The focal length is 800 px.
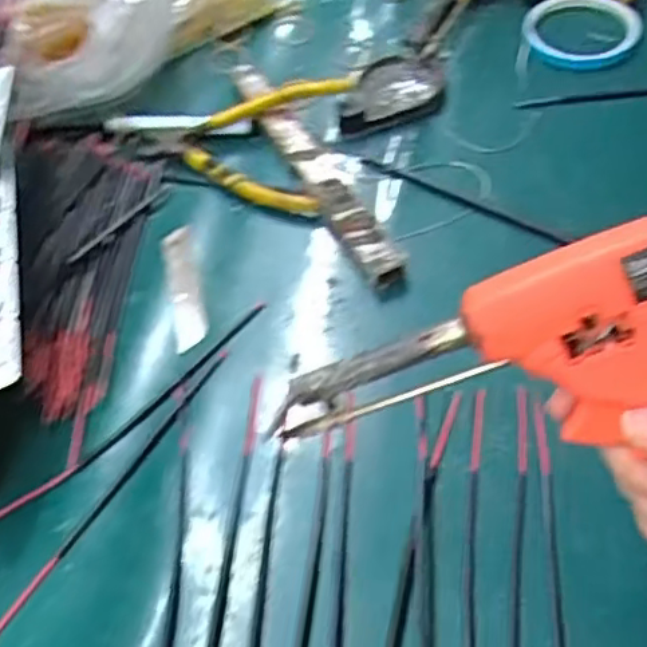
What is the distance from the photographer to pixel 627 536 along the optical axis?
0.39 m

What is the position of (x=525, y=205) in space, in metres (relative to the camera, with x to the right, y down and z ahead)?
(0.132, -0.077, 0.512)

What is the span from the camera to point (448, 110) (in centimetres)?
57.3

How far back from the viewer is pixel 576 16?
2.015 feet

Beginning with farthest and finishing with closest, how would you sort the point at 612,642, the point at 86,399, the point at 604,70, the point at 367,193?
1. the point at 604,70
2. the point at 367,193
3. the point at 86,399
4. the point at 612,642

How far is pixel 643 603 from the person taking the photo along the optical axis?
0.37 metres

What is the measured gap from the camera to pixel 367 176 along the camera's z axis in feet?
1.77

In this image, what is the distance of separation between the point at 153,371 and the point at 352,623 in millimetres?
184

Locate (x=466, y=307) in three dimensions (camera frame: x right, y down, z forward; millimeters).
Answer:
(55, -6, 300)

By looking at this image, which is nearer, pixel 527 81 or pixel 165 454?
pixel 165 454

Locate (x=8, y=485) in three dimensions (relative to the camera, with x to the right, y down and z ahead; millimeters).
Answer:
(-168, 86, 436)

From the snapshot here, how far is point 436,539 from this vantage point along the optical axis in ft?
1.31

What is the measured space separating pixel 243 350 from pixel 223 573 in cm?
12.9

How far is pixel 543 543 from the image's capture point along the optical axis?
0.40 metres

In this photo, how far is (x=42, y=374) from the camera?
46.0 centimetres

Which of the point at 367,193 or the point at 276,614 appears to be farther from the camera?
the point at 367,193

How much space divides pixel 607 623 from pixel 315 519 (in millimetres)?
148

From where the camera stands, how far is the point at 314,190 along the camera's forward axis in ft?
1.73

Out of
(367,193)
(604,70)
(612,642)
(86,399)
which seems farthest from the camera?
(604,70)

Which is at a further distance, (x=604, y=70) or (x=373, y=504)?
(x=604, y=70)

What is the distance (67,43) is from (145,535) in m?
0.38

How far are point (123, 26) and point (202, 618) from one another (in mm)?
387

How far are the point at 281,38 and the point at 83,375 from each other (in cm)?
32.4
